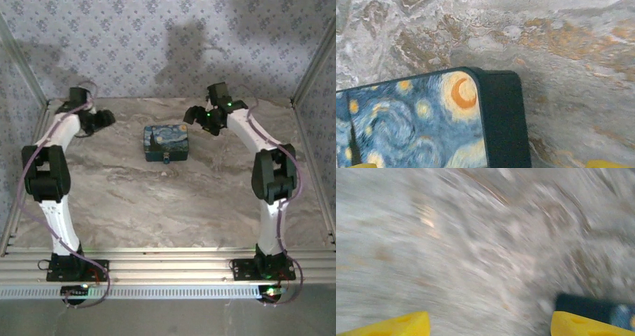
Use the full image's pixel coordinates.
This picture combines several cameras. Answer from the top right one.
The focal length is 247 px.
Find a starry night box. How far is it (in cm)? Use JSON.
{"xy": [427, 143], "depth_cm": 17.7}
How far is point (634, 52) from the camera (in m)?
0.17
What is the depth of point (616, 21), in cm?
17.8
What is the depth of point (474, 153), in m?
0.16
